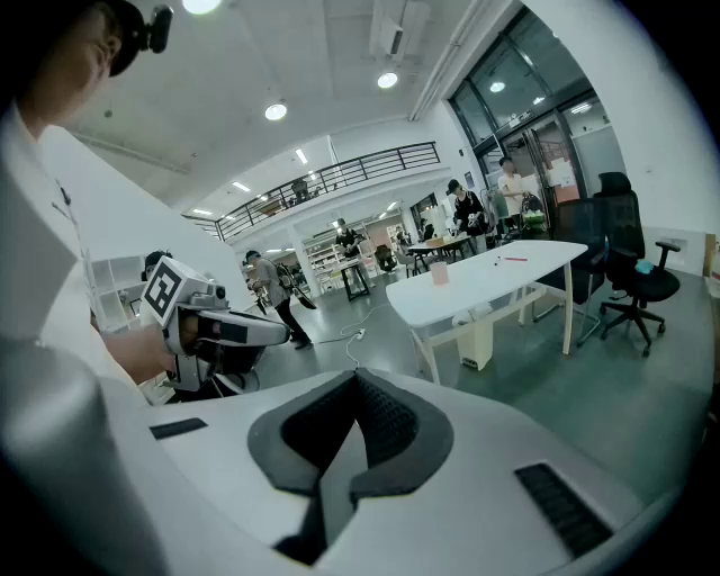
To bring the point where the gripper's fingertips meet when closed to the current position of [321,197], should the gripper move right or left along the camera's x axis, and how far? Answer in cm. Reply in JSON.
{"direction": "left", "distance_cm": 104.5}

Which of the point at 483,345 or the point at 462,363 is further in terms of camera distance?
the point at 462,363

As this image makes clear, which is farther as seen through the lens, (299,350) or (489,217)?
(489,217)

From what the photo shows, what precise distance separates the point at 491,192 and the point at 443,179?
73.53 inches

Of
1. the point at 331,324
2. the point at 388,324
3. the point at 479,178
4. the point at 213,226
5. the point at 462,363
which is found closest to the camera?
the point at 462,363

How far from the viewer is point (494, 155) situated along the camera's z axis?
9.844 ft

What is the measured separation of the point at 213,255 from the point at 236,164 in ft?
12.782

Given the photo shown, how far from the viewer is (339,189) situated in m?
4.504

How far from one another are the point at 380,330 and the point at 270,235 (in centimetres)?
459.2

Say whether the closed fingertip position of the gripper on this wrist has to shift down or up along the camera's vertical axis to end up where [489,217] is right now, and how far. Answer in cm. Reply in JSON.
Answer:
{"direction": "up", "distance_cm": 189.2}

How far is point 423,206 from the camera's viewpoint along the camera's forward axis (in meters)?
6.240

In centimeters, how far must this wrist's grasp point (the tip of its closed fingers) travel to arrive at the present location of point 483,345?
126.3

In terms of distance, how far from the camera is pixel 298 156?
5491mm

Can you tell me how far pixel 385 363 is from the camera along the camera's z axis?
1468 mm

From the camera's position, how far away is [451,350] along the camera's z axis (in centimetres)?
128.6

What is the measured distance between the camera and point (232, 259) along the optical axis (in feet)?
10.377

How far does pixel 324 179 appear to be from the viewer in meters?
4.792

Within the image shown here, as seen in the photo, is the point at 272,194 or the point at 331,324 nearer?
the point at 331,324

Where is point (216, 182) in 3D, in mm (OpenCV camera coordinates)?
(-4886, -3549, 4338)

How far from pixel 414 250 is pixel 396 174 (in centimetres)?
318.1

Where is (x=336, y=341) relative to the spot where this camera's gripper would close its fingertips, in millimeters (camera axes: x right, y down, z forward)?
(-268, 695, 2074)

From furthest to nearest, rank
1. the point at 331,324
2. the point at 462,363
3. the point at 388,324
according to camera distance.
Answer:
the point at 331,324 > the point at 388,324 > the point at 462,363

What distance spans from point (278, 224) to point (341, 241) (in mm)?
2394

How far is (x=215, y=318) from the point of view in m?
0.154

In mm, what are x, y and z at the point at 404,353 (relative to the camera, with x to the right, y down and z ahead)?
(441, 649, 1510)

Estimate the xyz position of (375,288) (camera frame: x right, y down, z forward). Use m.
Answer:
(0.413, 0.082, 3.989)

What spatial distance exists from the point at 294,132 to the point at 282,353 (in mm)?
5706
